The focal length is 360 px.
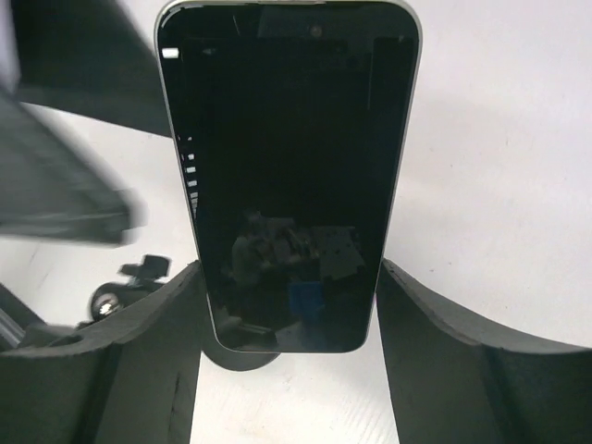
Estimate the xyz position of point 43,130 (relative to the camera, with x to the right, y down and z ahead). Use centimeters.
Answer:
(-5.5, -2.1, 7.7)

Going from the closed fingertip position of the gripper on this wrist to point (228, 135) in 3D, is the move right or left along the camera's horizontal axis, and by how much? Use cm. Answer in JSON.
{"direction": "left", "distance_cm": 2.0}

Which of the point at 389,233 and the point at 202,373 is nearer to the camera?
the point at 389,233

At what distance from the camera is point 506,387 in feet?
0.178

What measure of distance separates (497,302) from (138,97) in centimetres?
29.8

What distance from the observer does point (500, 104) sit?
33.6 cm

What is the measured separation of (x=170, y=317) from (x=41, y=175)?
0.046m

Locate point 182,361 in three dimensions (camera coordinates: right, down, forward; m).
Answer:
(-0.033, 0.039, 0.105)

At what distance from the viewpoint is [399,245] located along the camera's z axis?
334 millimetres

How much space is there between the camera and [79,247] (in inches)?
18.41

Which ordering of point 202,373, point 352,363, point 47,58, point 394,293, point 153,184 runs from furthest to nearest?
point 153,184, point 202,373, point 352,363, point 47,58, point 394,293

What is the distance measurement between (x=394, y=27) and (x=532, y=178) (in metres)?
0.282

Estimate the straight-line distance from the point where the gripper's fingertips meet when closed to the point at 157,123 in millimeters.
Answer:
88

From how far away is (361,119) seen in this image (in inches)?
4.18

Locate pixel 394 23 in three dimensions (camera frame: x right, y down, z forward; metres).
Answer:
(0.026, -0.054, 0.094)

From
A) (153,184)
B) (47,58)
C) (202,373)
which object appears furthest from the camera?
(153,184)

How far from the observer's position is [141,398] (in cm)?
7.8

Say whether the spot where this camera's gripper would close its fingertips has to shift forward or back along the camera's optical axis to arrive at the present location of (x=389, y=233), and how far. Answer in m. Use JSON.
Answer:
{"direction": "forward", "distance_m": 0.191}

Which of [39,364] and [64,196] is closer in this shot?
[39,364]

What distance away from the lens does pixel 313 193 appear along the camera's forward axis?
0.392ft

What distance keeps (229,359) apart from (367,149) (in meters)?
0.292

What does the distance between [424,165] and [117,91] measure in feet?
0.909

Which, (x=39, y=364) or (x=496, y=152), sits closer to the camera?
(x=39, y=364)

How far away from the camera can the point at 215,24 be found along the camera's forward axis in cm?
9.5

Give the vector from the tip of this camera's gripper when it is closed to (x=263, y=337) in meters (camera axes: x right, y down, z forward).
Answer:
(-0.013, 0.031, 0.008)

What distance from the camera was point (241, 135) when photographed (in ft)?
0.361

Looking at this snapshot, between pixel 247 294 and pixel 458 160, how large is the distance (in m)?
0.272
